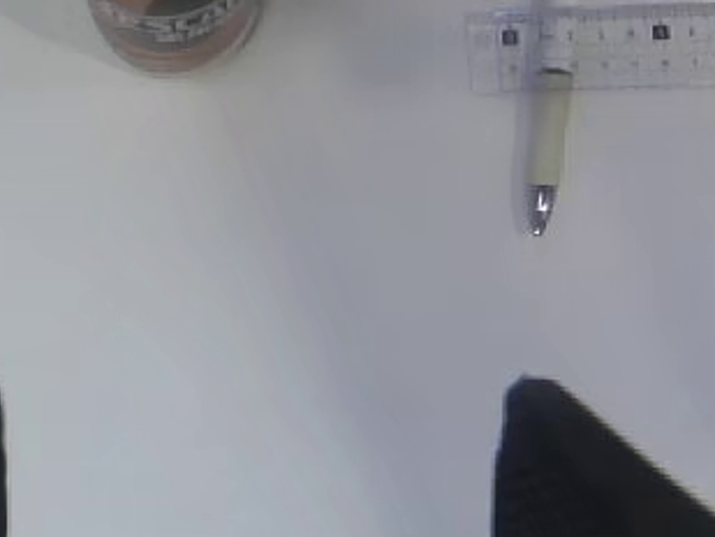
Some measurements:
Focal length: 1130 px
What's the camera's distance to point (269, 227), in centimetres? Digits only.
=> 37.7
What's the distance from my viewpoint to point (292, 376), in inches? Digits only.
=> 14.6
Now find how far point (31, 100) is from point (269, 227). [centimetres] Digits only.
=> 9.2
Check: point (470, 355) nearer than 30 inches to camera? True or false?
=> true
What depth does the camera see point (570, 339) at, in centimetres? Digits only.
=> 38.2
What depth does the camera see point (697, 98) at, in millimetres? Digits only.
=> 397
